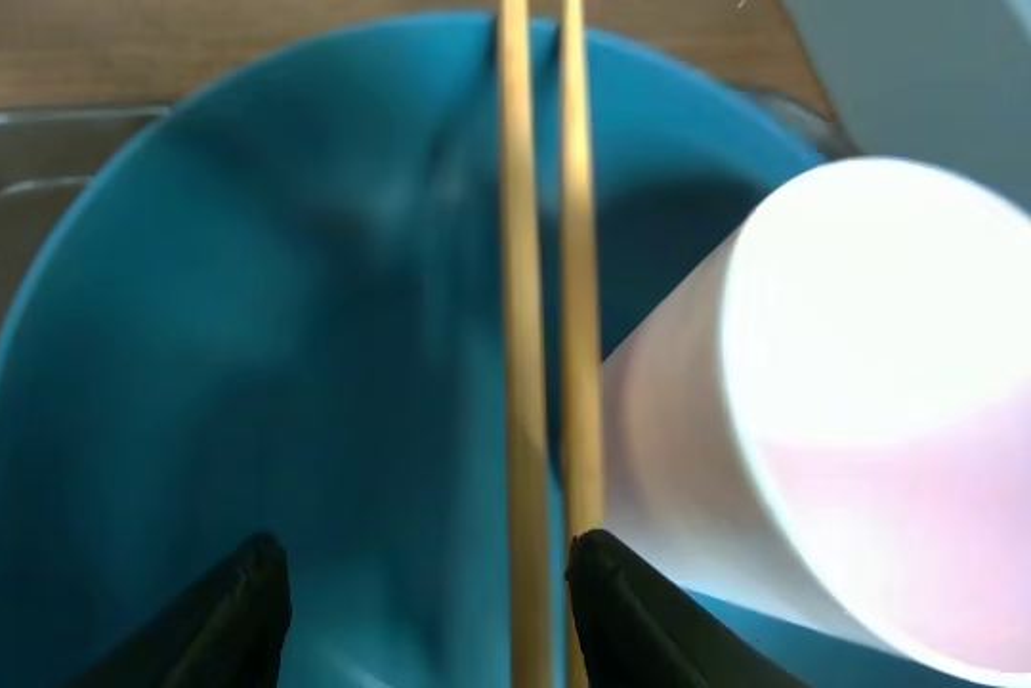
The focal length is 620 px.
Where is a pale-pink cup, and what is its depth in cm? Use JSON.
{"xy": [760, 469], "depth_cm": 8.0}
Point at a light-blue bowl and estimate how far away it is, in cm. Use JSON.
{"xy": [243, 385], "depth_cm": 15.1}
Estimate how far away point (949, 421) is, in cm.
11.2
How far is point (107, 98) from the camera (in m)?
0.177
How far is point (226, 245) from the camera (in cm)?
14.4
